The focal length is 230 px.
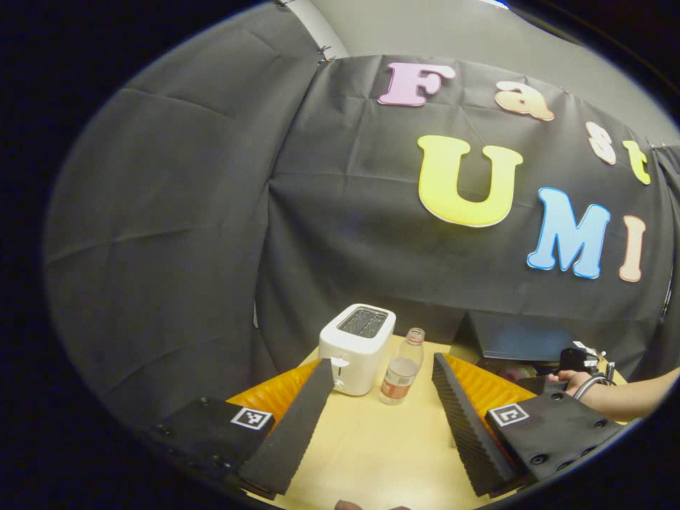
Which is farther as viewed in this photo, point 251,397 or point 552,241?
point 552,241

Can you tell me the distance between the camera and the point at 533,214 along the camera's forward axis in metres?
0.54

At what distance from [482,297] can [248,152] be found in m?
0.95

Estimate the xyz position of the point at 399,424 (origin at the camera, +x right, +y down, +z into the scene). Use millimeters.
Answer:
(103, 406, 337)

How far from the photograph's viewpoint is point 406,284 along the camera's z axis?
2.383 ft

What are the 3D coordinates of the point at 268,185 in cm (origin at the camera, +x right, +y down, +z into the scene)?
(-27.7, -29.2, 78.5)

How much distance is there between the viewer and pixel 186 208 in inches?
19.94

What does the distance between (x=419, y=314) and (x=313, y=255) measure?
1.461ft

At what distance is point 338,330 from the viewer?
0.48m

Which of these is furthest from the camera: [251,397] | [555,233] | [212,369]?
[212,369]

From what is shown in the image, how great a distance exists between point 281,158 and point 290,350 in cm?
88.9

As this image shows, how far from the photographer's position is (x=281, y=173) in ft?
2.58

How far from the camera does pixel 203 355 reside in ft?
1.92

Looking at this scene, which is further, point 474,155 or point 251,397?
point 474,155

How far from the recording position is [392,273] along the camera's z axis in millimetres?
737

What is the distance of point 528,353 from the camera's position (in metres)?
0.30

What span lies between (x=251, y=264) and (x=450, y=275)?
0.68 m

